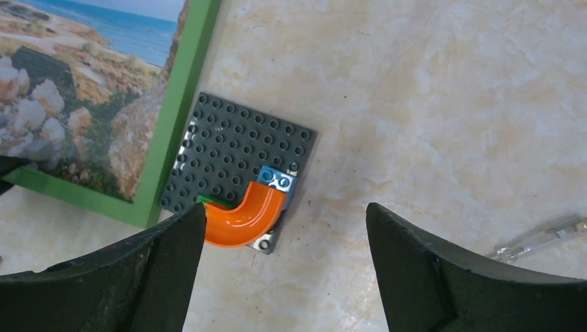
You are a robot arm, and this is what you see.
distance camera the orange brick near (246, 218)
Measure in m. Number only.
0.263
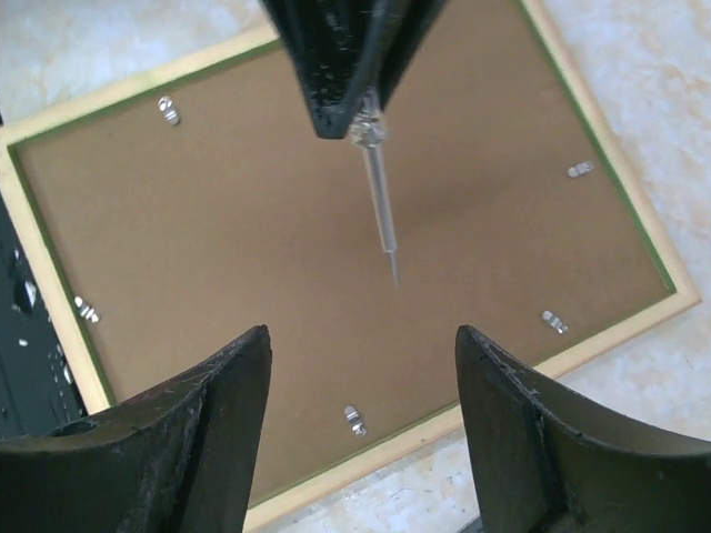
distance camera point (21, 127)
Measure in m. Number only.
0.358
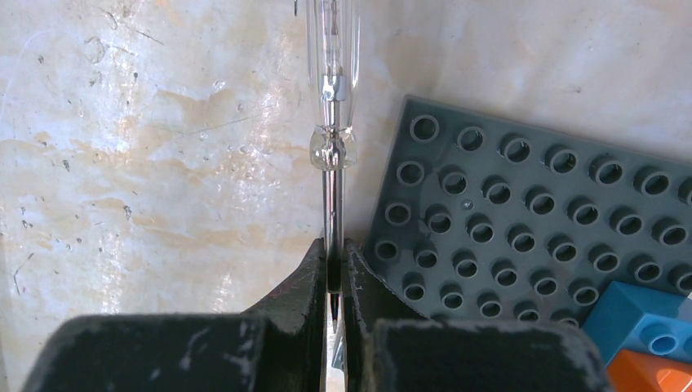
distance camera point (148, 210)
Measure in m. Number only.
0.152
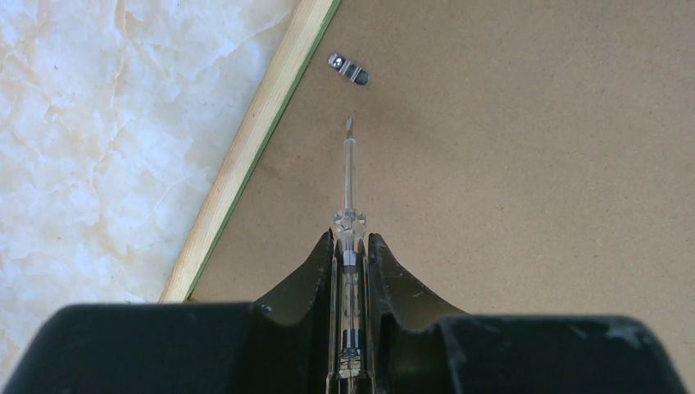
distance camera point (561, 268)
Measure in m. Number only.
0.207
